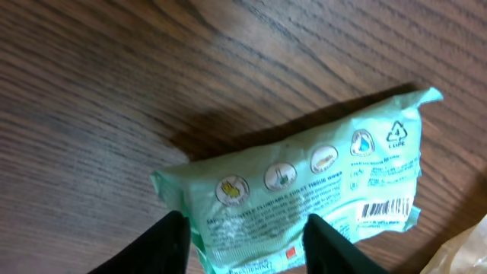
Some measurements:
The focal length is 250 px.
In the left-right direction, how far is the small green packet from the fingers?
A) 41 mm to the left
B) 41 mm to the right
B)
How far ahead along the tool axis is the small green packet from the TCP? Give it in mm.
16 mm
How much does the wrist need to advance for the fingertips to be even with the white barcode label?
A) 5 mm
B) 22 mm
C) 11 mm
B)
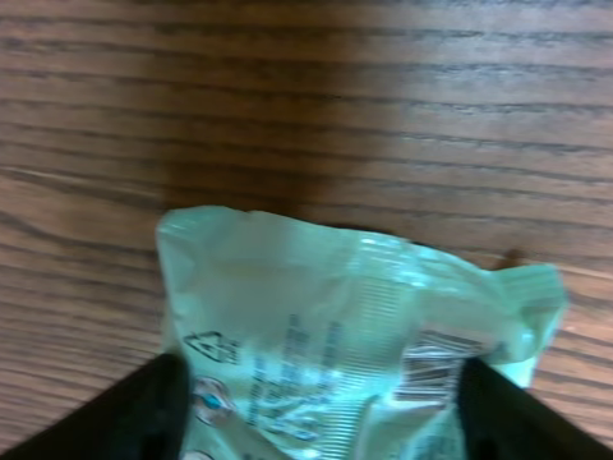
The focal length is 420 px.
In the left-right direction, how far is the white barcode label from the fingers?
A) 27 mm to the right
B) 27 mm to the left
A)
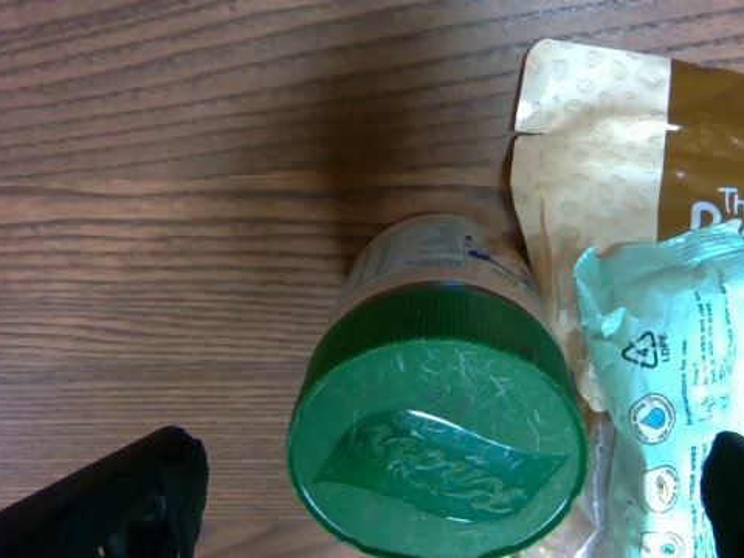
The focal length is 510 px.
In the left-right direction, how far is the small green packet near (713, 309) from the fingers?
A) 69 mm to the left
B) 69 mm to the right
B)
